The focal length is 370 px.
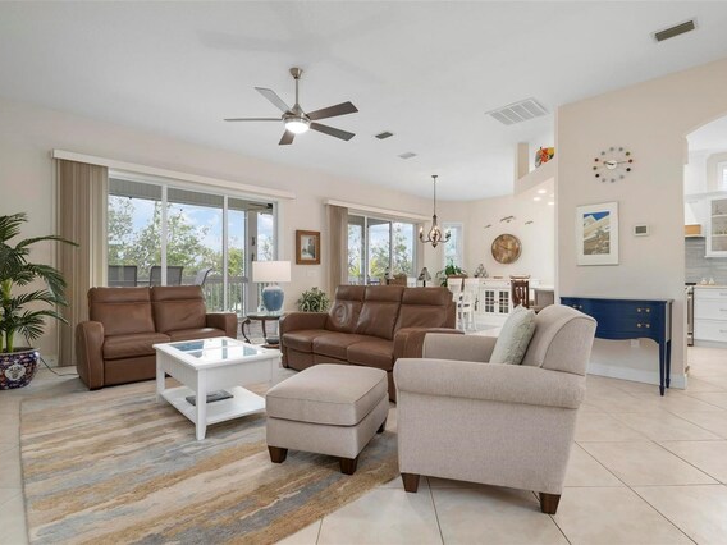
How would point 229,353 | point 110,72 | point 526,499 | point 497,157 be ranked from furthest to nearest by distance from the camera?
point 497,157 → point 110,72 → point 229,353 → point 526,499

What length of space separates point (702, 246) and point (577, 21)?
469 cm

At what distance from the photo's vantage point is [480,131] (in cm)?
463

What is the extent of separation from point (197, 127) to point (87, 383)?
3.06 metres

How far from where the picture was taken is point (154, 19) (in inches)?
106

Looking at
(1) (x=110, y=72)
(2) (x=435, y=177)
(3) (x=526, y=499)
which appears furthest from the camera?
(2) (x=435, y=177)

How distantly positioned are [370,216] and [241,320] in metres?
3.39

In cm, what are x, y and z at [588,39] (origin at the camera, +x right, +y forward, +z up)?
(171, 275, 178)

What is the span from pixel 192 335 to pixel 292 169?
3422 mm

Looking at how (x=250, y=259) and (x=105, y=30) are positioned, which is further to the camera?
(x=250, y=259)

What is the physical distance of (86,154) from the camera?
14.6 feet

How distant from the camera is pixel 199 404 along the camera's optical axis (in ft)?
7.72

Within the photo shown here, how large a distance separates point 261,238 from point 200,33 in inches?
141

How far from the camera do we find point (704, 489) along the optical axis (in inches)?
68.3

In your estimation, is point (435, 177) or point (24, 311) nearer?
point (24, 311)

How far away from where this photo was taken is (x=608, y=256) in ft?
11.9

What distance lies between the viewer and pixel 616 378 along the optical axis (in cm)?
361

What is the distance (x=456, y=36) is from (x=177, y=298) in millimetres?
3895

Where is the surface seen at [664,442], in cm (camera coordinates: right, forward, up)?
(188, 223, -106)

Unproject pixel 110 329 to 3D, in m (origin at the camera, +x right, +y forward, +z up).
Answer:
(-2.55, 3.88, -0.58)

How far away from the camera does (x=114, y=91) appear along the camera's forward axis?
376 cm

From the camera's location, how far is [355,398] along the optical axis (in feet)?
6.34

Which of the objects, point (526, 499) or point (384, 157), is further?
point (384, 157)
